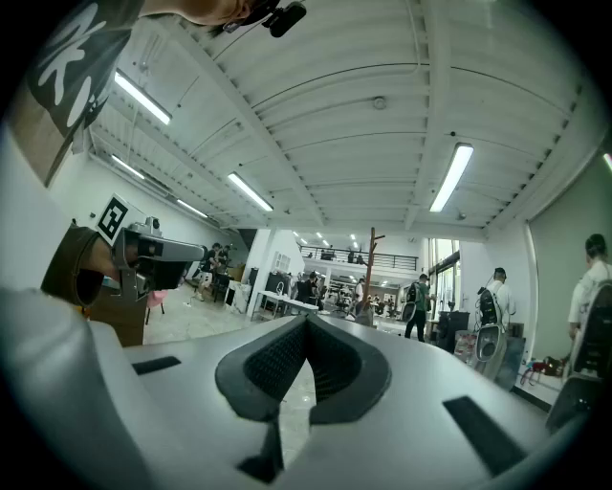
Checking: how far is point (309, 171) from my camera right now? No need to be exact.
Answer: Approx. 2.2 m.
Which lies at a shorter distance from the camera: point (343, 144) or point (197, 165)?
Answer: Point (343, 144).
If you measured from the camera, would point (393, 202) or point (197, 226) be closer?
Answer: Point (393, 202).
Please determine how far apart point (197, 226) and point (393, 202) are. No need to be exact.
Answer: Approx. 6.5 m.
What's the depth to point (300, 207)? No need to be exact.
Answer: Approx. 3.3 m.
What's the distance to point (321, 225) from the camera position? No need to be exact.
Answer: Approx. 3.5 m.
